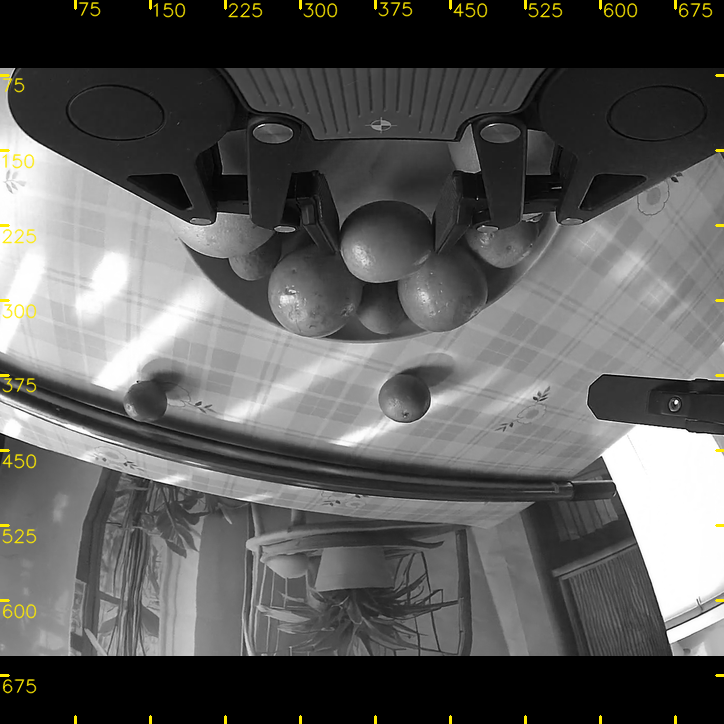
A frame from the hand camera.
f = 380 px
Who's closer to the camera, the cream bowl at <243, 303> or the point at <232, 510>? The cream bowl at <243, 303> is closer to the camera.
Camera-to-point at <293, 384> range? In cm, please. Depth: 28.8 cm.
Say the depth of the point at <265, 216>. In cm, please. I'd say 8.8 cm.
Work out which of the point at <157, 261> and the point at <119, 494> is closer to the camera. Pretty sure it's the point at <157, 261>.
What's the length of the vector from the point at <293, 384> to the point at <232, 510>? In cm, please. 60.9 cm or so.
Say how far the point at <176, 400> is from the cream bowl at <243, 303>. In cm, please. Straight line: 14.8 cm.
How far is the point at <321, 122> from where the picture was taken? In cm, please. It's roughly 5.3 cm from the lens.
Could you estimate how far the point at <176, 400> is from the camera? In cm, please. I'd estimate 29.4 cm.
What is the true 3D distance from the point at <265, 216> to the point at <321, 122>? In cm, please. Around 3.9 cm.
